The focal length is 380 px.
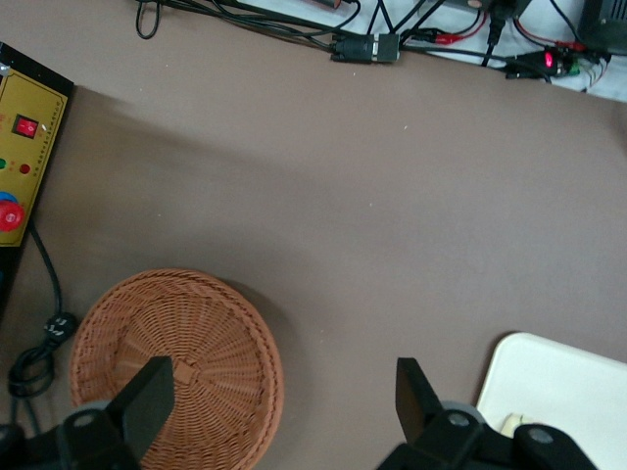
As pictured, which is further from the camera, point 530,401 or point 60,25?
point 60,25

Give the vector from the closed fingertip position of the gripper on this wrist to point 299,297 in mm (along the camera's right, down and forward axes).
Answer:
(-11, 25, 356)

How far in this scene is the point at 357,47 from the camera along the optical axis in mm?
502

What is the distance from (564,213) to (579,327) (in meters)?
0.144

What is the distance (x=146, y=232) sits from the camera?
1.796ft

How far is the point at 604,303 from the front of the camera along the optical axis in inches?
18.58

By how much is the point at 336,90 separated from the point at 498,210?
267 mm

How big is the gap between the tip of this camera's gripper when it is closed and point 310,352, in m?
0.368

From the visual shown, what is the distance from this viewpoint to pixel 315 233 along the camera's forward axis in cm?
51.8

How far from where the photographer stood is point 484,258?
19.33 inches

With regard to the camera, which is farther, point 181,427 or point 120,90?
point 120,90

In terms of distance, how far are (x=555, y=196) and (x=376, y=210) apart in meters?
0.227

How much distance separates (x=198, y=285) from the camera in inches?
18.97

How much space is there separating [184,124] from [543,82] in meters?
0.485

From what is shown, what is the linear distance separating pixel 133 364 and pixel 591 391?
602mm

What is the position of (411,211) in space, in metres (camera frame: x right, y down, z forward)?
(0.127, -0.037, 0.503)

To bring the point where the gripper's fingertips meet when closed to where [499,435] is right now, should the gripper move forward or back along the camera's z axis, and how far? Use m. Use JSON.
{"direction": "back", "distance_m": 0.059}

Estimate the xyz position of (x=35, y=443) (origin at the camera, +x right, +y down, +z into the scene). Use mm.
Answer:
(-76, 55, 103)

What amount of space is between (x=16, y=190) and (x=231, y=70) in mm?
336

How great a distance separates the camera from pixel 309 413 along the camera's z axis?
517 mm

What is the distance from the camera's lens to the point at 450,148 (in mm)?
498

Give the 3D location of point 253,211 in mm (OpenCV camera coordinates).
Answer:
(-87, -41, 529)

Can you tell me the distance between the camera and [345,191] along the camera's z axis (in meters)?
0.514

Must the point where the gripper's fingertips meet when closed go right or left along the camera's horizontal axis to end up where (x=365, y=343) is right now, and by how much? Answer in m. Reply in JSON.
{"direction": "right", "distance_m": 0.079}

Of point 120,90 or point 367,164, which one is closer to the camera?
point 367,164
